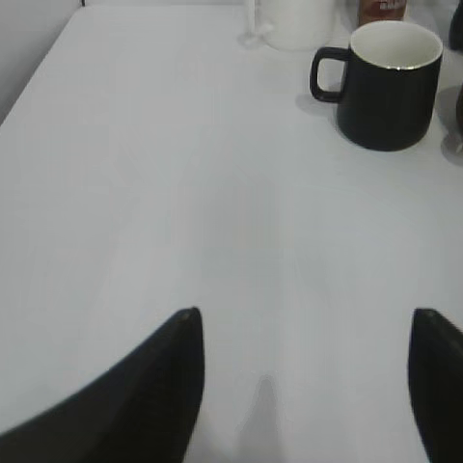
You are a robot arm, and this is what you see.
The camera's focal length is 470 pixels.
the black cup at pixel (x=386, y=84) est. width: 0.115 m
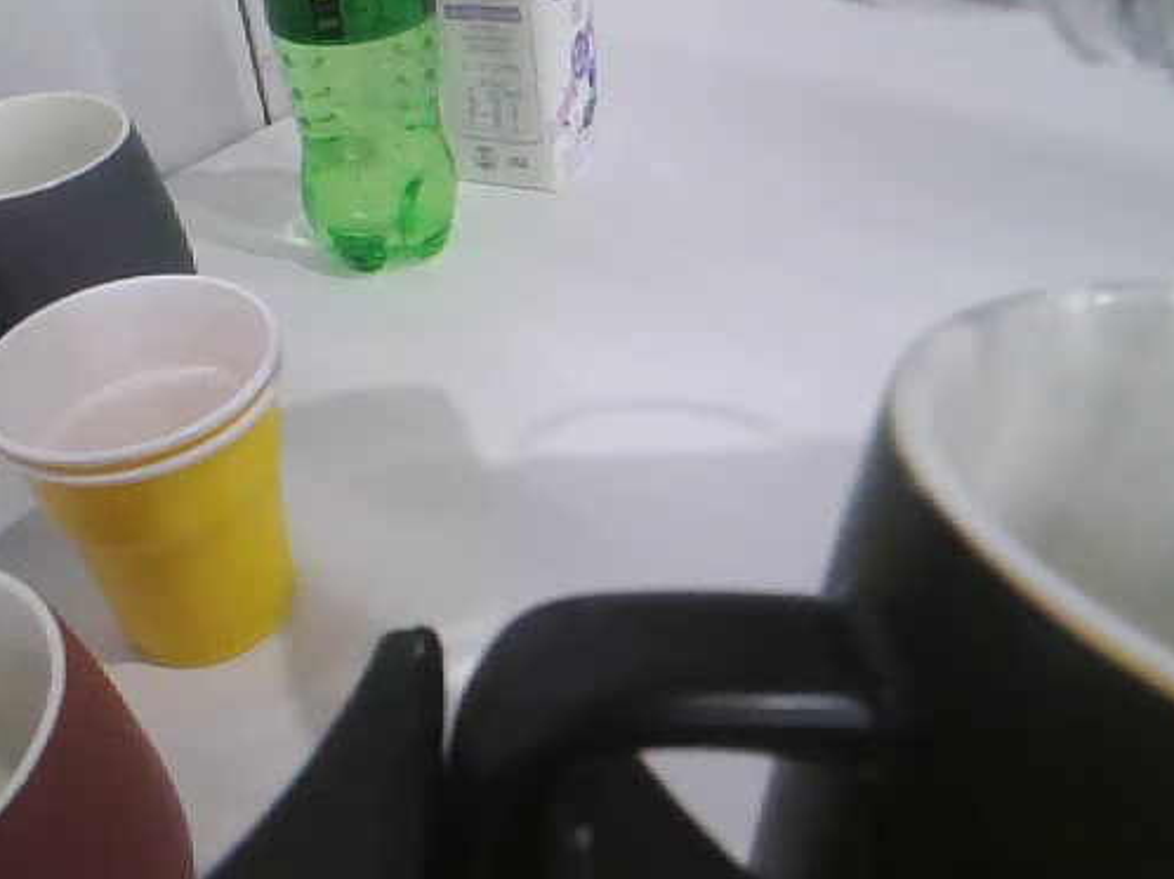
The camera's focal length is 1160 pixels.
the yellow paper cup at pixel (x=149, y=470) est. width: 0.060 m
